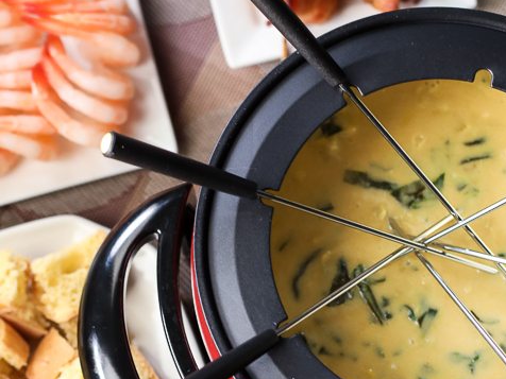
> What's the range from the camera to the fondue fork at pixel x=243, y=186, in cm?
Close to 60.7 centimetres.
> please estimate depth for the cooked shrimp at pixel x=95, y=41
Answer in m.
Maybe 0.769 metres.
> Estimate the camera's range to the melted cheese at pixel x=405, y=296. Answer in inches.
Estimated at 25.6 inches.
